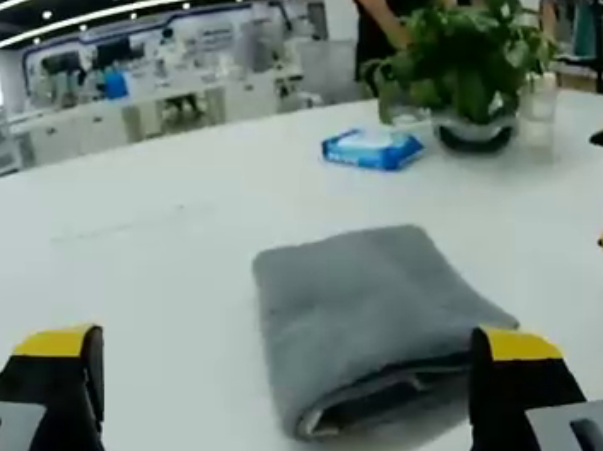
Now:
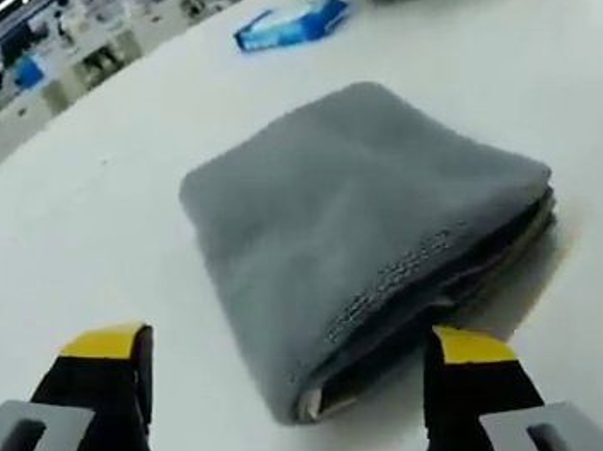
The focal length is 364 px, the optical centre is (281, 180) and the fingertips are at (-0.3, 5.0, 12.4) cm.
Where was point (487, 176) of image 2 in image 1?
[476, 317]
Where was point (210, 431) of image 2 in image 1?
[224, 432]
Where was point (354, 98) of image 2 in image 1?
[403, 236]
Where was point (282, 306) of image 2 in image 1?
[313, 359]
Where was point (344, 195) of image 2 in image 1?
[376, 300]
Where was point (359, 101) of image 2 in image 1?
[406, 239]
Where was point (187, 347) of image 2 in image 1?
[221, 373]
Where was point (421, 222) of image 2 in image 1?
[420, 331]
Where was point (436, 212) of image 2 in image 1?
[432, 328]
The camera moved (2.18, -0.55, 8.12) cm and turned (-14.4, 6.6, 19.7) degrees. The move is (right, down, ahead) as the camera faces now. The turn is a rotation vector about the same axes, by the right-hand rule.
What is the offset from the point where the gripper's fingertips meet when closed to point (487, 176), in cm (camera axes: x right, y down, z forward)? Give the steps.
Match in image 1: (476, 317)
Lens distortion: too large to triangulate
Depth ≈ 15.3 cm
Right of the camera ≈ 9.8 cm
Down from the camera ≈ -0.2 cm
From the fingertips = (right, down, depth) − fingertips = (9.8, -0.2, 15.3) − (-0.3, 5.0, 12.4) = (10.1, -5.2, 2.9) cm
Between the fingers? no
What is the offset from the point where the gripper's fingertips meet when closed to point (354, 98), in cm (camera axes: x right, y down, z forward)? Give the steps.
Match in image 1: (403, 236)
Lens distortion: too large to triangulate
Depth ≈ 24.7 cm
Right of the camera ≈ 5.1 cm
Down from the camera ≈ -5.8 cm
From the fingertips = (right, down, depth) − fingertips = (5.1, -5.8, 24.7) − (-0.3, 5.0, 12.4) = (5.4, -10.8, 12.3) cm
Between the fingers? no
